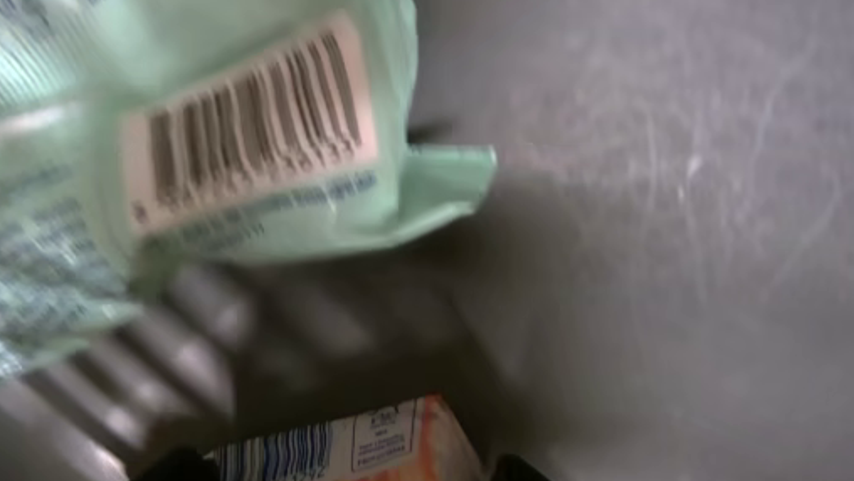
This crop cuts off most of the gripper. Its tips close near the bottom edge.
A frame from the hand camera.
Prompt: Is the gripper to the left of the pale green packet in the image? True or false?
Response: False

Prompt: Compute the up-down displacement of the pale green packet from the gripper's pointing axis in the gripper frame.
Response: 6.1 centimeters up

